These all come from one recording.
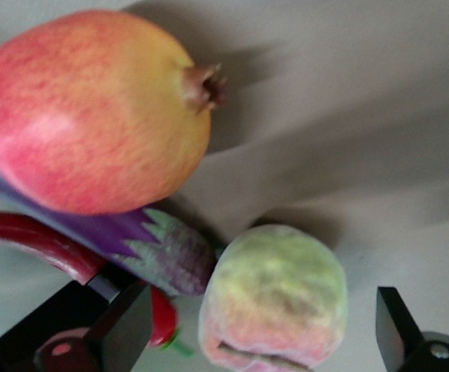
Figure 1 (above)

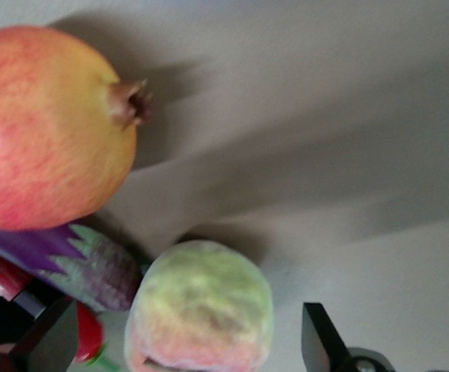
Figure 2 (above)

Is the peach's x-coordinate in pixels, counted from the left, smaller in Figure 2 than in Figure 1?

Yes

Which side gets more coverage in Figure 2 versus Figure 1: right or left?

Right

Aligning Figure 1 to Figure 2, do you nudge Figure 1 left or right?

Left

